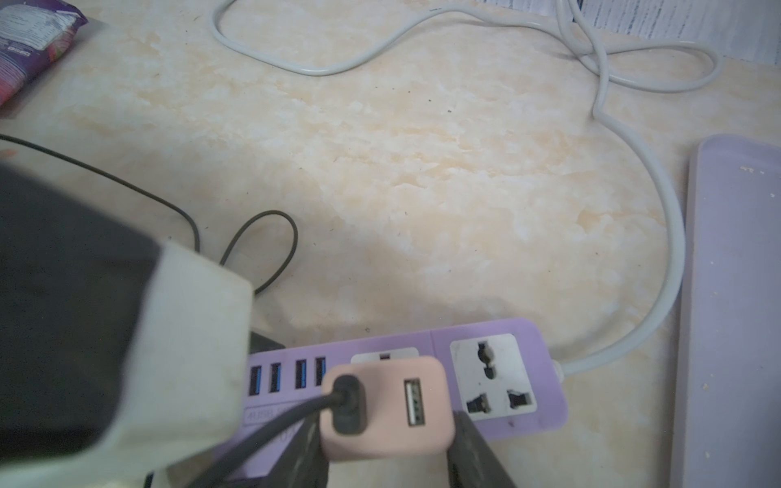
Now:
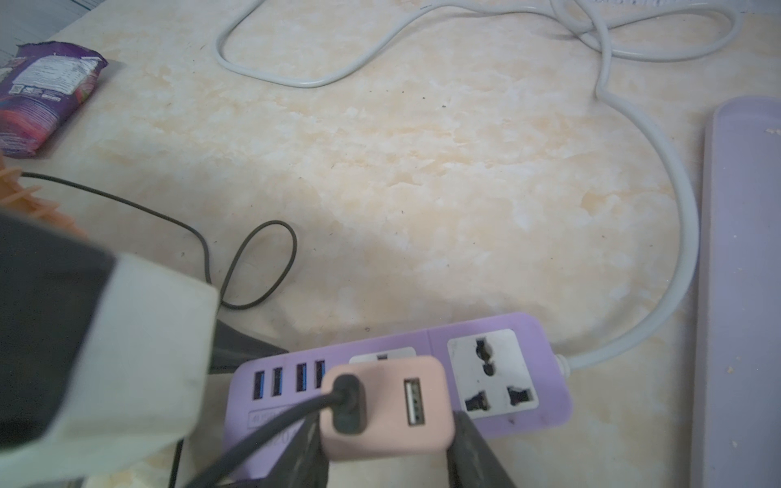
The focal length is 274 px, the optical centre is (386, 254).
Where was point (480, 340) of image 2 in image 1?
[481, 344]
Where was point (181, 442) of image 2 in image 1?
hidden
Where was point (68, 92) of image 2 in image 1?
[40, 47]
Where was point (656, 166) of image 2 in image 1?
[645, 190]
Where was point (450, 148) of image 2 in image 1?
[455, 153]
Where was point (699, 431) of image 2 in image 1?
[676, 441]
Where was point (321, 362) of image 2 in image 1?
[321, 359]
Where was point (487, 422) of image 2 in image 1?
[488, 424]
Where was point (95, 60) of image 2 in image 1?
[73, 16]
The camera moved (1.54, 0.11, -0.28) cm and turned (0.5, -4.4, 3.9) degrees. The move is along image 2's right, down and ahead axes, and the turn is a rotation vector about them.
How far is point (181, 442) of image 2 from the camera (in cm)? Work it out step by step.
In image 1: hidden, so can't triangulate
Depth by eye ~ 14.8 cm
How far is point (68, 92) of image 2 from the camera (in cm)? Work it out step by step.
In image 1: (40, 47)
Lens distortion: small, but non-square pixels can throw off triangulation
Depth by eye ~ 27.6 cm
